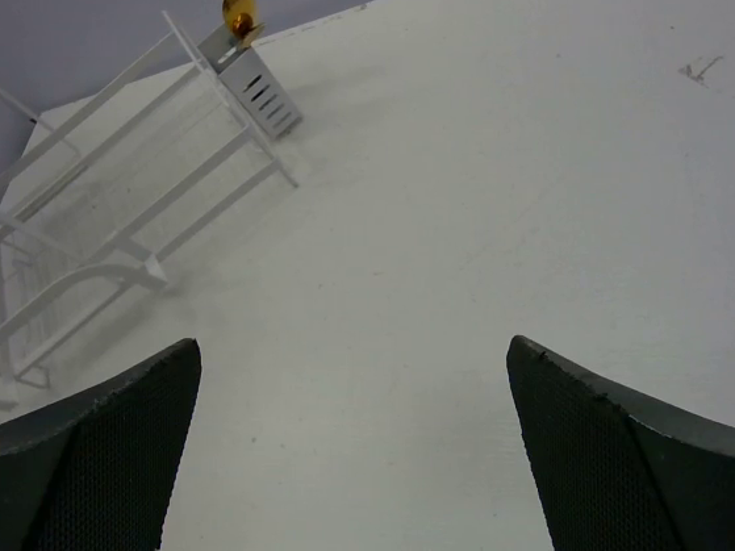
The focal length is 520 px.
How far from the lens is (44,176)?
2.696 ft

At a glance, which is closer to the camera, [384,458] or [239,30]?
[384,458]

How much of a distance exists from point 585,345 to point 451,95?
0.313 m

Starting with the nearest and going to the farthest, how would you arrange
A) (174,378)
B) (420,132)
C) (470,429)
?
(174,378) < (470,429) < (420,132)

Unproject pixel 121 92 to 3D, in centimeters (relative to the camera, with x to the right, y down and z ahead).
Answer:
(-41.3, -30.7, 85.5)

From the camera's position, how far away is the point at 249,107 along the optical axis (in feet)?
1.940

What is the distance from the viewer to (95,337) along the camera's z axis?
2.022 ft

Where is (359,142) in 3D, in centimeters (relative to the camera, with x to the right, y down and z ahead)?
(-0.9, -15.2, 59.2)

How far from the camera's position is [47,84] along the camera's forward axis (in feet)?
2.925

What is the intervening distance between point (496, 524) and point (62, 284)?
0.414 m

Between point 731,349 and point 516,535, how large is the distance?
0.202 m

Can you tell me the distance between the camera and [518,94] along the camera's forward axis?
0.538 m

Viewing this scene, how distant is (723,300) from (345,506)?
33.0 cm

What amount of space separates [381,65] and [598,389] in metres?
0.607

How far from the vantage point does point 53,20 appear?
77.1cm

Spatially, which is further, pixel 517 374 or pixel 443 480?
pixel 443 480

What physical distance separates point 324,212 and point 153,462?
0.467 m

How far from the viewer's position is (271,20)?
0.747 meters

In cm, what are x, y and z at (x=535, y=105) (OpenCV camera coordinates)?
(17.0, -17.2, 52.4)

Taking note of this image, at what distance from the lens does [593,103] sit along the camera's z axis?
499 millimetres

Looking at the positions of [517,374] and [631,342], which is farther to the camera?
[631,342]

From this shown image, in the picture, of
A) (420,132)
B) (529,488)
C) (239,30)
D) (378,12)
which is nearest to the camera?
(529,488)

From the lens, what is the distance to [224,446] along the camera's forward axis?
1.588ft
